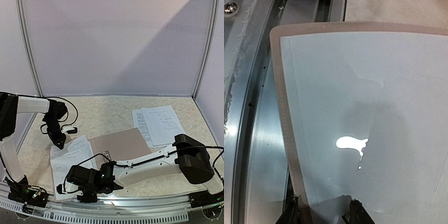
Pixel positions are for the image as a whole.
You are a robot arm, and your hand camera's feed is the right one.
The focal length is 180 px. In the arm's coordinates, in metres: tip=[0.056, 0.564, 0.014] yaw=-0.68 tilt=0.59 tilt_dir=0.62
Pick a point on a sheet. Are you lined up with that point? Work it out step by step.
Sheet: at (390, 95)
Spot straight below the gripper: (324, 209)
Gap right in the image: about 0.042 m
Gap up in the image: about 0.065 m
Image right, in the arm's axes = (cos(yaw), sin(yaw)) = (cos(-0.68), sin(-0.68)) = (0.778, -0.629)
Image up, in the arm's axes = (-sin(yaw), cos(yaw)) = (0.629, 0.778)
Move = gap right * image right + gap up * image up = 0.042 * (0.778, -0.629) + 0.065 * (0.629, 0.778) = (0.074, 0.024) m
Goal = tip + move = (0.056, 0.564) + (0.074, 0.024) = (0.130, 0.588) m
Length of the move = sqrt(0.074^2 + 0.024^2) = 0.078 m
Lined up (within 0.02 m)? 0.078 >= 0.02, so no
